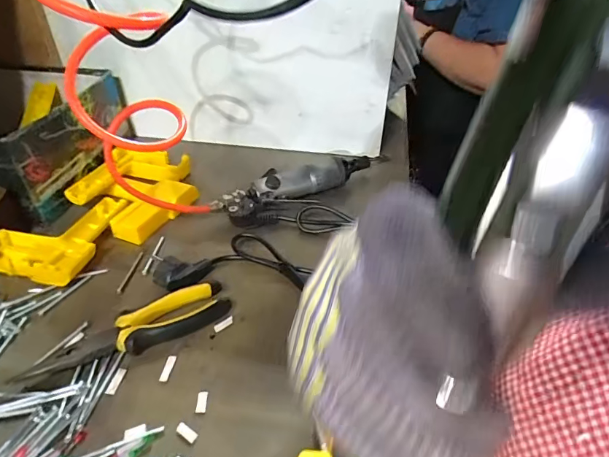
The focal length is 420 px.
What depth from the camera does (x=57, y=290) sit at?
0.423 m

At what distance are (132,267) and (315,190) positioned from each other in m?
0.257

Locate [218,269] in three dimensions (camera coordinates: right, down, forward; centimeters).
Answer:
(-9.6, 4.5, 46.0)

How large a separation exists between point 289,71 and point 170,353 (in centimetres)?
40.0

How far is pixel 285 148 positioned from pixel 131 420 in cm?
44.9

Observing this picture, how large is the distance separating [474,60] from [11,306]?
0.926 m

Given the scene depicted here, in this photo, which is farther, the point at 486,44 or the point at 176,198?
the point at 486,44

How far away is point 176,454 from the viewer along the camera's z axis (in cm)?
30.7

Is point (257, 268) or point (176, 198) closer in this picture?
point (257, 268)

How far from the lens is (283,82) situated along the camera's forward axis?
0.589m

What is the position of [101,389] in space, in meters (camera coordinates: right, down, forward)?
(-0.172, 0.136, 0.344)

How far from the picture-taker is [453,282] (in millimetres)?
105

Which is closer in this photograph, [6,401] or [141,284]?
[6,401]

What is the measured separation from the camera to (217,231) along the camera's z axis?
52.6 cm

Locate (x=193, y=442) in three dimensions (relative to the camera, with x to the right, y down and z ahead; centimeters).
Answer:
(-8.5, 16.3, 31.5)

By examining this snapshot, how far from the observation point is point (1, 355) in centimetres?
36.3

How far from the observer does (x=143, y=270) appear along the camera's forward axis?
0.449 m

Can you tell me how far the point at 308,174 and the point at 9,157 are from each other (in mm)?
347

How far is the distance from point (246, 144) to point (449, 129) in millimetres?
539

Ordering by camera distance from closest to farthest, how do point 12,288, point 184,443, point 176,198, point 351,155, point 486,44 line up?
point 184,443 → point 12,288 → point 176,198 → point 351,155 → point 486,44

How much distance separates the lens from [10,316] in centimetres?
39.5

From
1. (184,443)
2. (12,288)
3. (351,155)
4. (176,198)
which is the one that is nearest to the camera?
(184,443)

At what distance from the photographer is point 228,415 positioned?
331 millimetres
